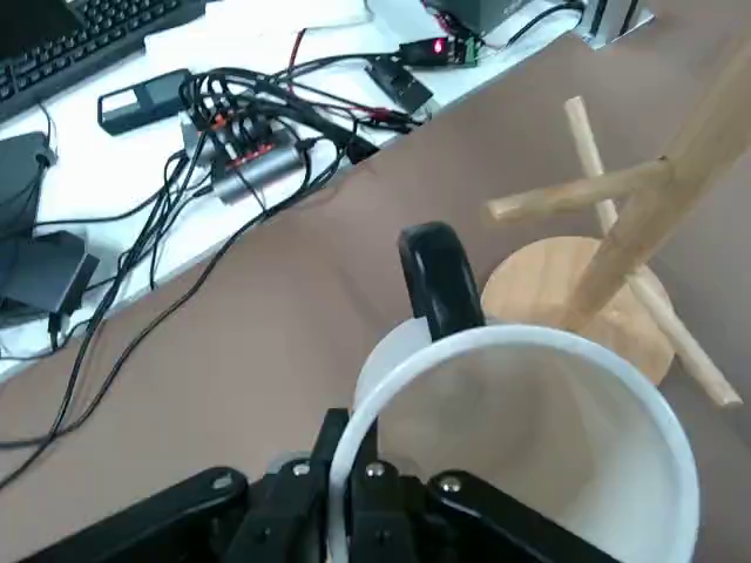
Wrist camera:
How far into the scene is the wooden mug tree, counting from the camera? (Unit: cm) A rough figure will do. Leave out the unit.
20
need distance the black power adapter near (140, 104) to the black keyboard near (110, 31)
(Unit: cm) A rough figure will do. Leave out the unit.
15
